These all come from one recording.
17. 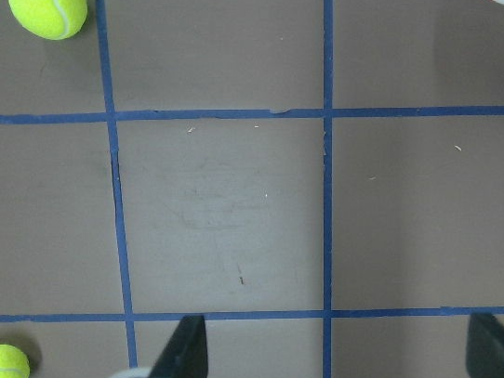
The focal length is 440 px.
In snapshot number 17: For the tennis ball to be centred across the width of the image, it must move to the right.
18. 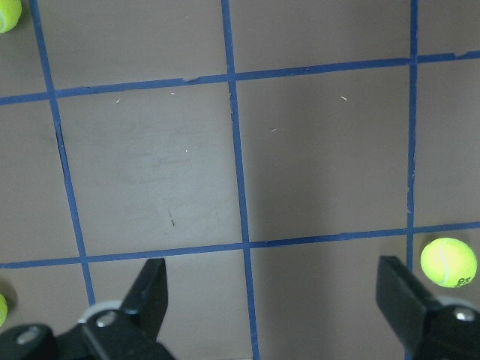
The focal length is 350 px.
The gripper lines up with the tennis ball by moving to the right.
